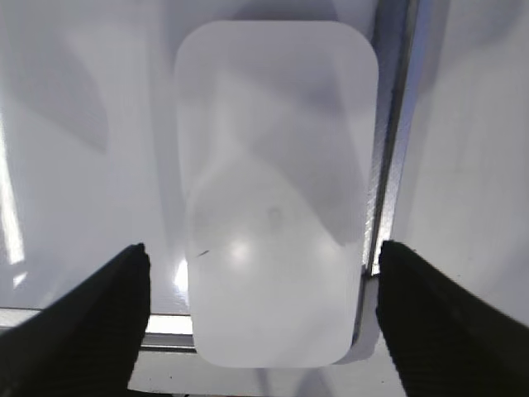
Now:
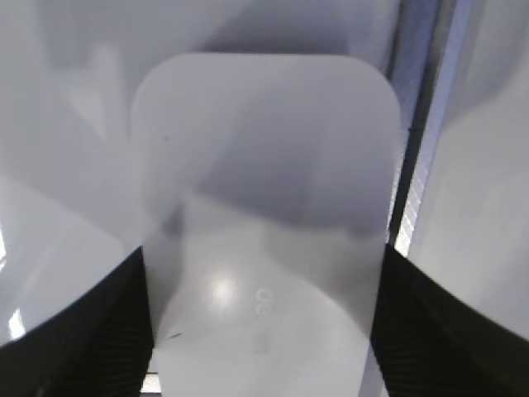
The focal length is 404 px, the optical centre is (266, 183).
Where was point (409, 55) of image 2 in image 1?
[388, 28]
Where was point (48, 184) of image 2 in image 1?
[97, 140]
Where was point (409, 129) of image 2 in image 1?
[391, 92]
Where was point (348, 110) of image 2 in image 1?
[336, 60]
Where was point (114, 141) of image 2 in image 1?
[152, 103]
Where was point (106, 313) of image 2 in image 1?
on the gripper
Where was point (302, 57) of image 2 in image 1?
[301, 19]
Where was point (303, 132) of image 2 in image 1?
[302, 78]
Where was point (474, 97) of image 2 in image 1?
[447, 67]
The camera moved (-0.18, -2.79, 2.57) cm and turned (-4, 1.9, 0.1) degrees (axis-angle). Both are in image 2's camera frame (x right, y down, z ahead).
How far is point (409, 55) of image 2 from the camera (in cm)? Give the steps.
In image 1: (388, 28)
Lens distortion: small
Corrected for the turn = (388, 28) rotated by (4, -1.9, -0.1) degrees = (377, -4)
Shift in y = -4 − 55 = -59 px
Pixels from centre = -4 − 183 = -187 px
Depth = (focal length × move down − pixels from centre × move ahead) / shift = (404 × (-2.79) − (-187) × 2.57) / (-59) = (-1127.16 − (-480.59)) / (-59) = -646.57 / (-59) = 11.0 cm
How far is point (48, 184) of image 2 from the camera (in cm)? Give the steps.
In image 1: (97, 140)
Lens distortion: small
Corrected for the turn = (97, 140) rotated by (4, -1.9, -0.1) degrees = (79, 111)
Shift in y = 111 − 184 = -73 px
Pixels from centre = 111 − 183 = -72 px
Depth = (focal length × move down − pixels from centre × move ahead) / shift = (404 × (-2.79) − (-72) × 2.57) / (-73) = (-1127.16 − (-185.04)) / (-73) = -942.12 / (-73) = 12.9 cm
